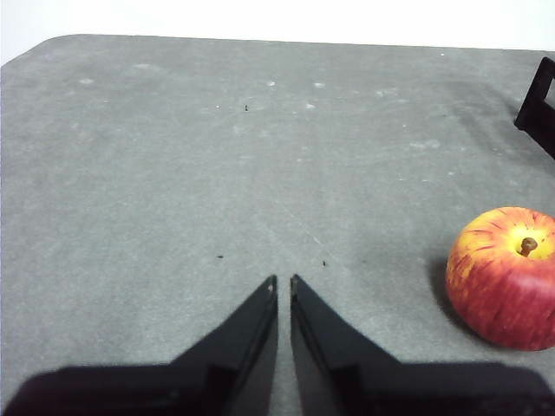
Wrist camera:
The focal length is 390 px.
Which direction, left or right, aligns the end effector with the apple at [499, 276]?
right
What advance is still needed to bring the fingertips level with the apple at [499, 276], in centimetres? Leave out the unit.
6.9
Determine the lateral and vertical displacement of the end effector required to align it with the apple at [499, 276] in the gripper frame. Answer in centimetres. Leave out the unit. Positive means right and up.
10.7, -3.0
